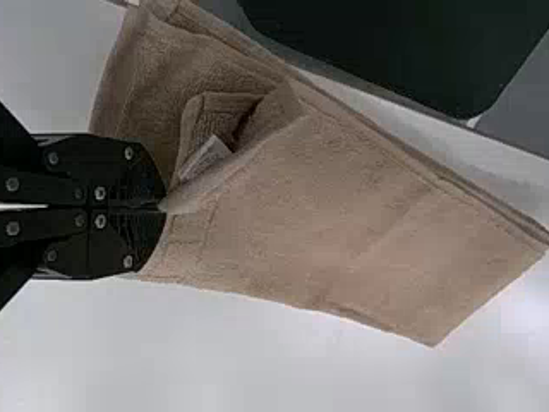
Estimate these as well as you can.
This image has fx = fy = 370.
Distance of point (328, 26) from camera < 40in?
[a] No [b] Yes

[b]

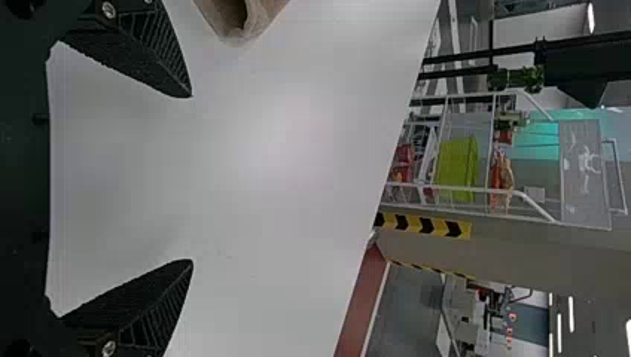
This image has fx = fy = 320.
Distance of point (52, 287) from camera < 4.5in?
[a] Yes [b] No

[b]

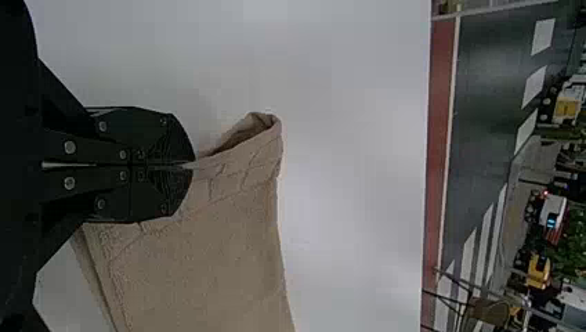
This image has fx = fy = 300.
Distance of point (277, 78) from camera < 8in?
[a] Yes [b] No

[b]

